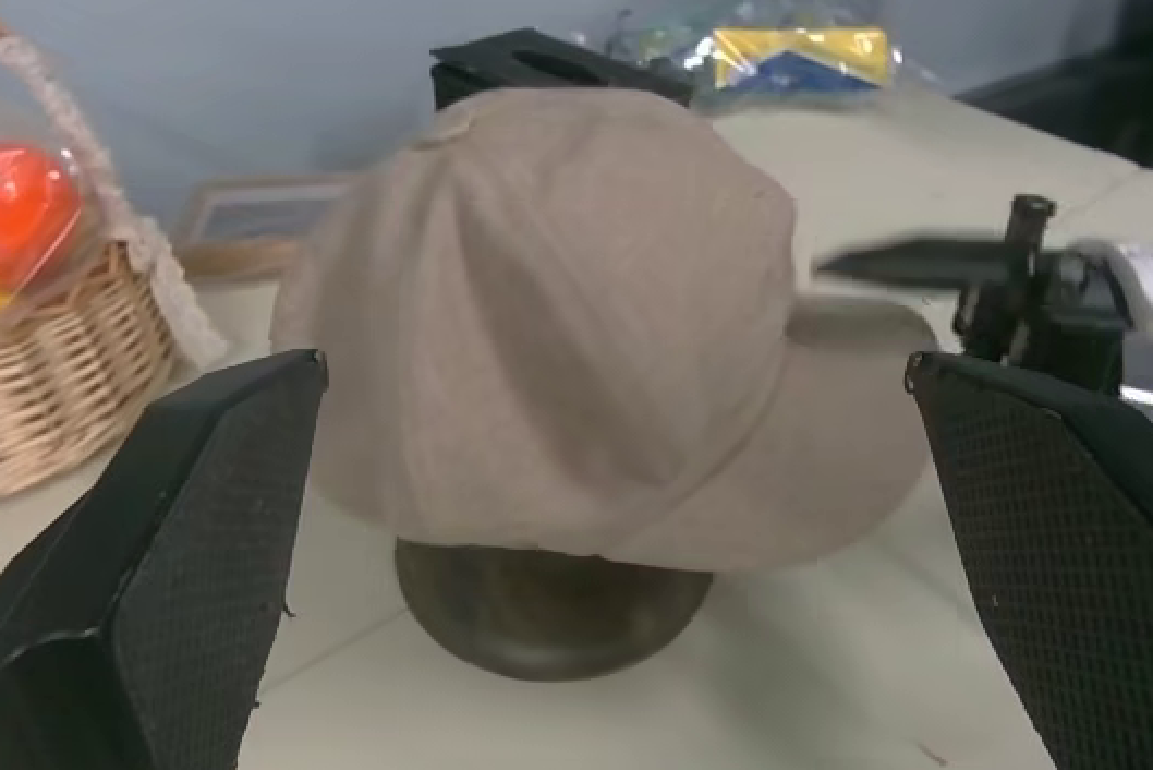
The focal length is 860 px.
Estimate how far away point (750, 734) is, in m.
0.35
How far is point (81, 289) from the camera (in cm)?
44.6
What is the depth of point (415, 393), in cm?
26.1
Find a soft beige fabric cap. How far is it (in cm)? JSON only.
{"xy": [561, 326], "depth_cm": 25.4}
